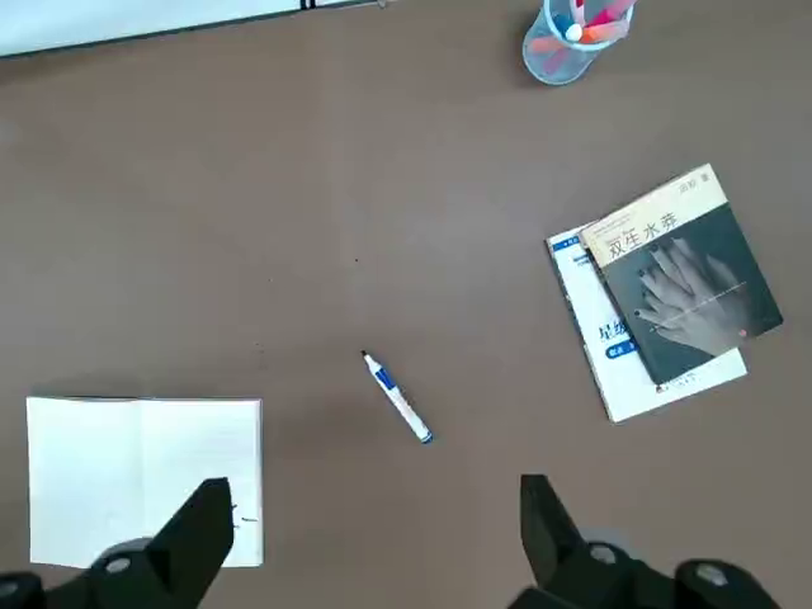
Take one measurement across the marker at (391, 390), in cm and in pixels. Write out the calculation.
Physical size: about 13.7 cm
Edge pixels: (363, 350), (428, 441)
Size in the image = sqrt((428 - 363)^2 + (441 - 350)^2) = 112 px
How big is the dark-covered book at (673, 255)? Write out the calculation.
Physical size: about 20.8 cm
Edge pixels: (644, 197), (721, 352)
Size in the image = sqrt((721 - 644)^2 + (352 - 197)^2) = 173 px
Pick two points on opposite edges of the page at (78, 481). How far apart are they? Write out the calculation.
Physical size: about 14.1 cm
Edge pixels: (30, 483), (141, 480)
Size in the image = sqrt((141 - 30)^2 + (483 - 480)^2) = 111 px
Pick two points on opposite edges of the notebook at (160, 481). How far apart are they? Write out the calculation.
Physical size: about 28.9 cm
Edge pixels: (30, 482), (261, 481)
Size in the image = sqrt((261 - 30)^2 + (482 - 481)^2) = 231 px
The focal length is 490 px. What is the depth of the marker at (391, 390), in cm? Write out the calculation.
Distance = focal length * physical size / size in the image = 490 * 13.7 / 112 = 59.9 cm
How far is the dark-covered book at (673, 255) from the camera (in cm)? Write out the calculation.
Distance = focal length * physical size / size in the image = 490 * 20.8 / 173 = 58.9 cm
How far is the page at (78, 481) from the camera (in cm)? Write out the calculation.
Distance = focal length * physical size / size in the image = 490 * 14.1 / 111 = 62.2 cm
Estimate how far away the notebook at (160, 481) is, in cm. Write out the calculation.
Distance = focal length * physical size / size in the image = 490 * 28.9 / 231 = 61.3 cm
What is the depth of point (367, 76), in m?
0.590
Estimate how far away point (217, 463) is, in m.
0.601
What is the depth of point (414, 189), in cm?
59.6
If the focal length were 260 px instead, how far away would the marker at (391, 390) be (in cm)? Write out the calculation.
Distance = focal length * physical size / size in the image = 260 * 13.7 / 112 = 31.8 cm
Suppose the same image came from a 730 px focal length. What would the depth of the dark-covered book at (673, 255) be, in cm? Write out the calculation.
Distance = focal length * physical size / size in the image = 730 * 20.8 / 173 = 87.8 cm
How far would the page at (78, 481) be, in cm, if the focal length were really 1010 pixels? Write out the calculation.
Distance = focal length * physical size / size in the image = 1010 * 14.1 / 111 = 128.3 cm
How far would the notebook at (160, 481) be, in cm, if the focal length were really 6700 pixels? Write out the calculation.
Distance = focal length * physical size / size in the image = 6700 * 28.9 / 231 = 838.2 cm
